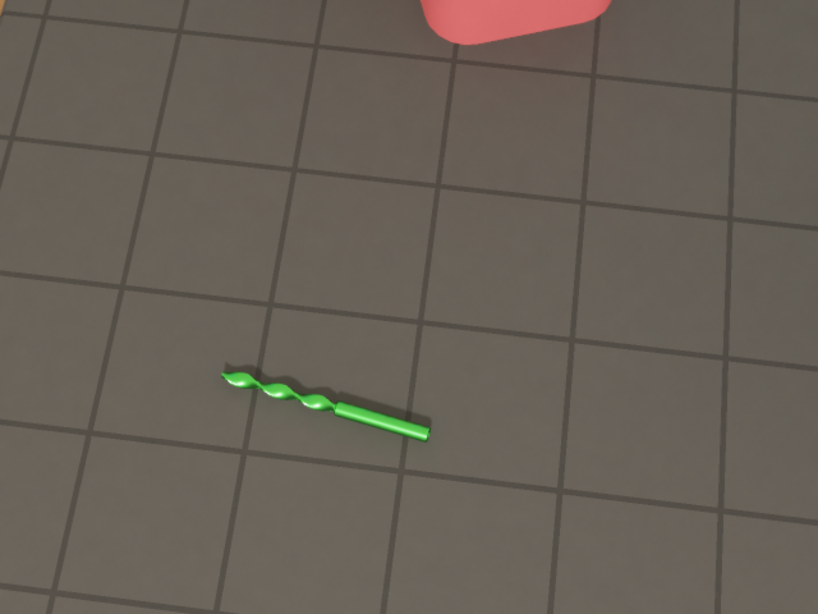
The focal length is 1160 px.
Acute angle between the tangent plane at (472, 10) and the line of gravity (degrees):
0
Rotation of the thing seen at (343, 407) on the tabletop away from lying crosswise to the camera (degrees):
17
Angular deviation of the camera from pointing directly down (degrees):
20
